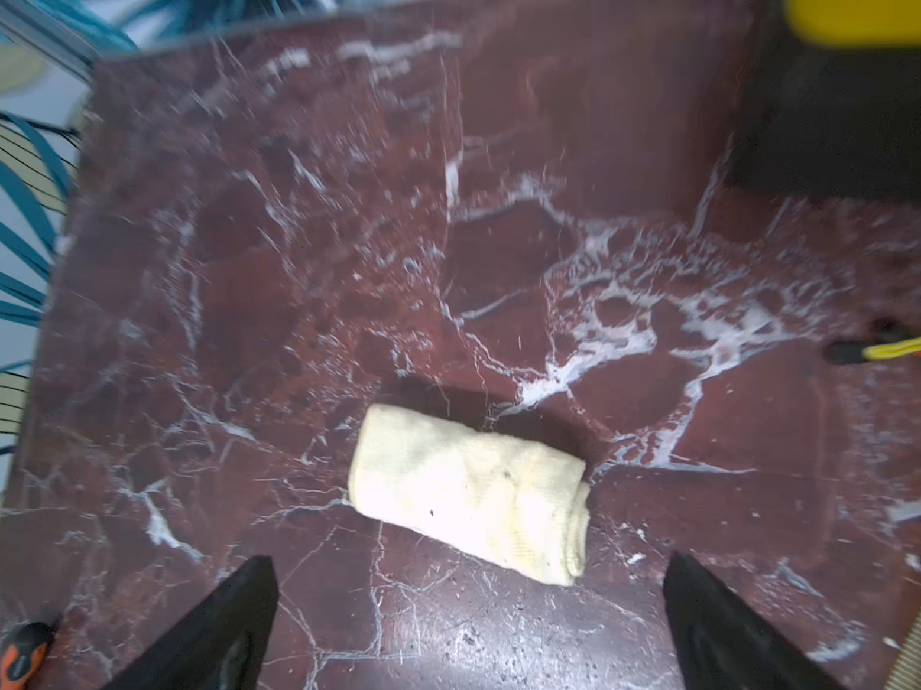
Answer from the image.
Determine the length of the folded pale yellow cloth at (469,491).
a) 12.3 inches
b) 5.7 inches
b) 5.7 inches
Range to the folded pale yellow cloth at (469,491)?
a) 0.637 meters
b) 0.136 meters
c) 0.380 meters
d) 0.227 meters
d) 0.227 meters
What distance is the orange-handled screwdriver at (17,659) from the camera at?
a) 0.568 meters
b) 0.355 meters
b) 0.355 meters
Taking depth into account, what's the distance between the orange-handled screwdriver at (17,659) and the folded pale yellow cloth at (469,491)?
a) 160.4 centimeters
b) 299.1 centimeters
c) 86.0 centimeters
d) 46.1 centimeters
d) 46.1 centimeters
